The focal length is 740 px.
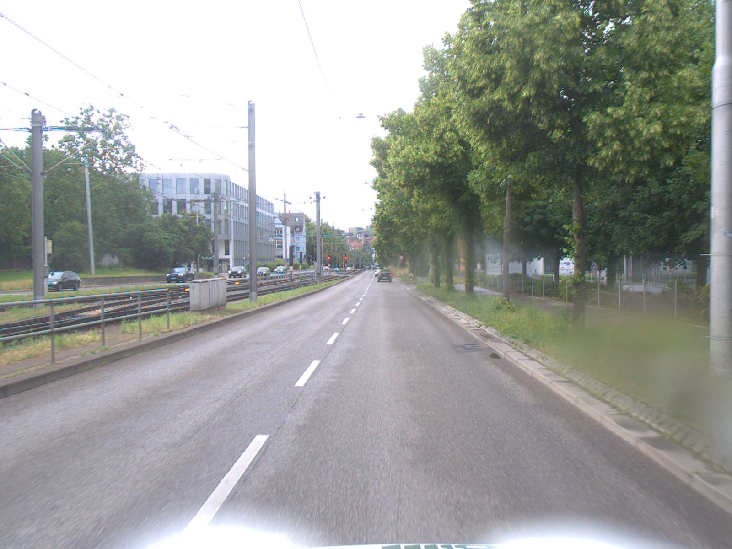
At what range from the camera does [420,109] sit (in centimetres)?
3053

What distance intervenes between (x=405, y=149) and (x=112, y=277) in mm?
49404

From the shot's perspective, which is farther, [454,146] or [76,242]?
[76,242]

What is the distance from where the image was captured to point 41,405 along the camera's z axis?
8.53 m

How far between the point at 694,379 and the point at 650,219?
46.8 ft

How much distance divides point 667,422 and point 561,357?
4473 millimetres

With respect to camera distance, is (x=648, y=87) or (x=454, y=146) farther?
(x=454, y=146)

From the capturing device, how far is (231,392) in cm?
950

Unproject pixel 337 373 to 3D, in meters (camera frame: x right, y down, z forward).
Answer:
(-0.43, 1.42, 11.21)

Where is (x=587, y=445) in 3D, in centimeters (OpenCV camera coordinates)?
(193, 142, 634)

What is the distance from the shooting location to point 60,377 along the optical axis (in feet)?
34.2

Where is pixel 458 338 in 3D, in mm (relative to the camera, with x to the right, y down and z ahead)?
(2118, 1410, 16918)

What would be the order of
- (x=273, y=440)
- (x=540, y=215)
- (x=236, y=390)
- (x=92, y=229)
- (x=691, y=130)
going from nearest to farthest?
(x=273, y=440) < (x=236, y=390) < (x=691, y=130) < (x=540, y=215) < (x=92, y=229)

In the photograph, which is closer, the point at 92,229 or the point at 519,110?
the point at 519,110

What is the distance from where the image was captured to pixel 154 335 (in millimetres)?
15996

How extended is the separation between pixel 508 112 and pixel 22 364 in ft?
31.1

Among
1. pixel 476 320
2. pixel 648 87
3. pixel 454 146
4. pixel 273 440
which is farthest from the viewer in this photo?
pixel 454 146

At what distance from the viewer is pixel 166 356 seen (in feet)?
44.1

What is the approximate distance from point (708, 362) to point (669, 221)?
12.2 meters

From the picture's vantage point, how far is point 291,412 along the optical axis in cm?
806

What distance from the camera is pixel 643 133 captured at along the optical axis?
39.7ft

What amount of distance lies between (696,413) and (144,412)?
18.3 feet

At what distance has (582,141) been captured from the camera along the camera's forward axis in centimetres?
1392
